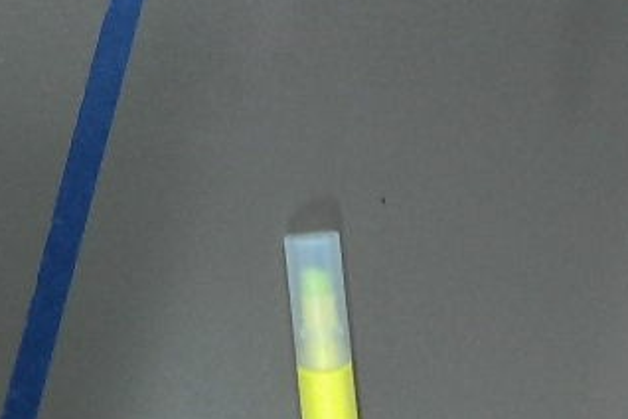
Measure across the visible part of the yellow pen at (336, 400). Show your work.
Physical span ~ 1.5 cm
Endpoints: (301, 404), (355, 399)
Span in the image = sqrt((355 - 301)**2 + (404 - 399)**2) = 54 px
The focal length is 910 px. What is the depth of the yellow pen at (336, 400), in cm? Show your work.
Distance = focal length * physical span / span in the image = 910 * 1.5 / 54 = 25.3 cm
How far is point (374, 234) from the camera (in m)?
0.262
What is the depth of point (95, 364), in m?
0.264
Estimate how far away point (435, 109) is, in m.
0.261
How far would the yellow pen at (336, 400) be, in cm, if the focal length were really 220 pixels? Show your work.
Distance = focal length * physical span / span in the image = 220 * 1.5 / 54 = 6.1 cm
